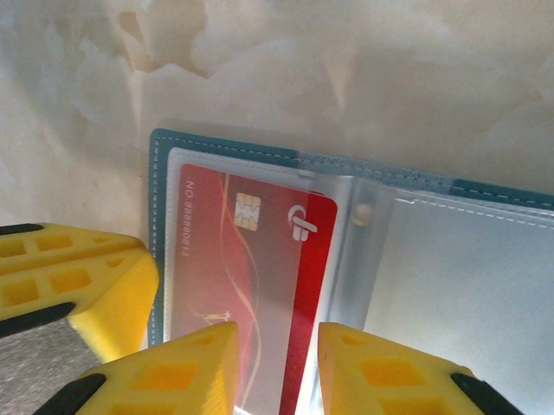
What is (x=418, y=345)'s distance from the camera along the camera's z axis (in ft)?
0.305

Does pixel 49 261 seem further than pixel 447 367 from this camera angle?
Yes

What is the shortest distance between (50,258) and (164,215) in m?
0.038

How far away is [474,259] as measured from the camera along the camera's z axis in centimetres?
8.3

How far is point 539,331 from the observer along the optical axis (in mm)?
80

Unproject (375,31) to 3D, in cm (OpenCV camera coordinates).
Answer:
(2.6, -4.9, 9.1)

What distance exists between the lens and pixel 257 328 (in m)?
0.113

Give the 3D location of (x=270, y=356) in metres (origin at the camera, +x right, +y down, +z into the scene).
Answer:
(-0.002, 0.049, 0.113)

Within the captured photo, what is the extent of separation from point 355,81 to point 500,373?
3.39 inches

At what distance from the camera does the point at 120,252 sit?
0.116 m

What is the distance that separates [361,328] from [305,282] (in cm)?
2.1

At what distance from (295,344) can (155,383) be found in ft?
0.165

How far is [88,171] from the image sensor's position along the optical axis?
150 mm

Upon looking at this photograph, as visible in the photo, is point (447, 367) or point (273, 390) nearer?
point (447, 367)

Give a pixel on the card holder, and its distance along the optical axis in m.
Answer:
[158, 216], 0.130 m

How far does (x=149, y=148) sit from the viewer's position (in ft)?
0.435

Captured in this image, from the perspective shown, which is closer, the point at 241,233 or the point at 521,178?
the point at 521,178

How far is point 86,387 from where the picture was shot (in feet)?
0.195

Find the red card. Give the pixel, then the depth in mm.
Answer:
[251, 277], 110 mm
